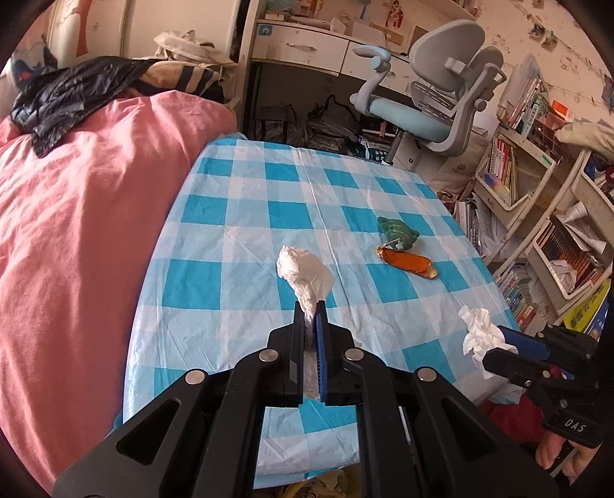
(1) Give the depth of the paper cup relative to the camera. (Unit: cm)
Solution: This image doesn't seem to have a paper cup in it.
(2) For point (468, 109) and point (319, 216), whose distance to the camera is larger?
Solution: point (468, 109)
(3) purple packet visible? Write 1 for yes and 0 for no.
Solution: 0
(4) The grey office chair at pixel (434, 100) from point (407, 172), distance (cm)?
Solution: 34.9 cm
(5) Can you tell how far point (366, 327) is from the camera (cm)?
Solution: 21.6 cm
